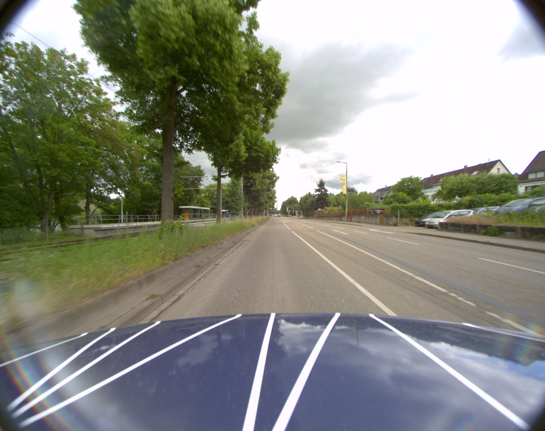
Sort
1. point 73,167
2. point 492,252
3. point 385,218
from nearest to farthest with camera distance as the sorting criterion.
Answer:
point 492,252, point 73,167, point 385,218

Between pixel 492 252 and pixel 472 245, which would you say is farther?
pixel 472 245

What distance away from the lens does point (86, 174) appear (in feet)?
56.0

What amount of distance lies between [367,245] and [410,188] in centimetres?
5699

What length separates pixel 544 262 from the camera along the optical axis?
20.3 ft

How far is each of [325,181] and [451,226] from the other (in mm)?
54305

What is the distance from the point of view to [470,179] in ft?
80.7

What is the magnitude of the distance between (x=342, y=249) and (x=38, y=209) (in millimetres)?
23950

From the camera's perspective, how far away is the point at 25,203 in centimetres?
1473

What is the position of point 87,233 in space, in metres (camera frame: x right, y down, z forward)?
(-16.09, 1.37, 16.56)

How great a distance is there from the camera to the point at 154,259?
4721 mm

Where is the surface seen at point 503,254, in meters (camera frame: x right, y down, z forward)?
(9.05, 1.43, 7.52)

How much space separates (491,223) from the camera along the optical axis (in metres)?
11.5

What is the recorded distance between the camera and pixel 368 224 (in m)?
25.6

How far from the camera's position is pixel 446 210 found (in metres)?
21.4

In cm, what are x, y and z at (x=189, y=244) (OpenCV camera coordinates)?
(-269, 86, 611)

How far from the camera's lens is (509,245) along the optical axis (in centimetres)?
873

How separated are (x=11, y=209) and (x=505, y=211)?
109ft

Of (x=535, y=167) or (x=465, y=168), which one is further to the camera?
(x=465, y=168)

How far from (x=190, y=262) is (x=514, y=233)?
1564cm

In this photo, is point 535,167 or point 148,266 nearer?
point 148,266

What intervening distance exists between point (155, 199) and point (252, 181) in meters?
15.6

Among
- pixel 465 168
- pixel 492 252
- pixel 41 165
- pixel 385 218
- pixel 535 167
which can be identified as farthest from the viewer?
pixel 465 168
